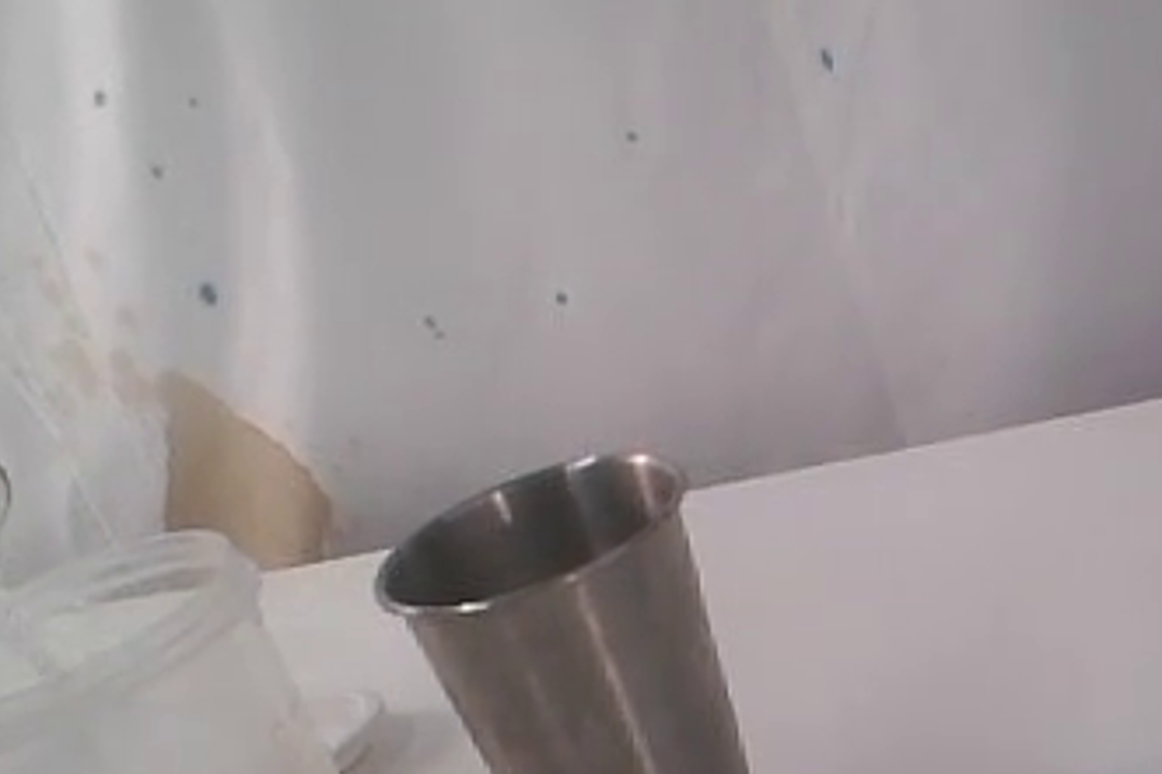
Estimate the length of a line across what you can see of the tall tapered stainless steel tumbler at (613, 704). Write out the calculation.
True size ≈ 6.9 cm
Edge pixels: (473, 739), (724, 677)
Size in the image = √((724 - 473)² + (739 - 677)²) = 259 px
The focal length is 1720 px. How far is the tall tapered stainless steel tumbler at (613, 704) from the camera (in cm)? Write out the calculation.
Depth = focal length · true size / size in the image = 1720 · 6.9 / 259 = 45.8 cm
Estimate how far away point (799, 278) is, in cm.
79.5
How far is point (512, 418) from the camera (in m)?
0.869
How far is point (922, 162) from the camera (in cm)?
75.6
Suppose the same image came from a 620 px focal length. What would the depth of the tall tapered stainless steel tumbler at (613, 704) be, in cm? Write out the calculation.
Depth = focal length · true size / size in the image = 620 · 6.9 / 259 = 16.5 cm
